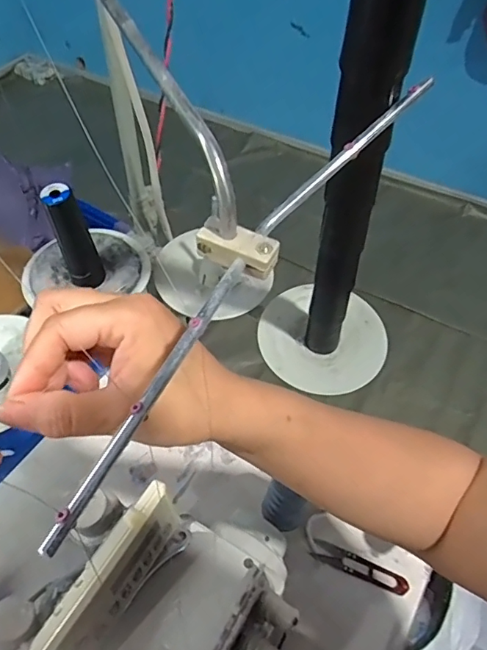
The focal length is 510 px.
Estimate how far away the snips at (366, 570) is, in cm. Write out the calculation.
Edge pixels: (312, 548), (407, 592)
Actual size ≈ 13.0 cm
Size in the image = √((407 - 312)² + (592 - 548)²) = 105 px
Distance from the camera = focal length × actual size / size in the image = 510 × 13.0 / 105 = 63.1 cm
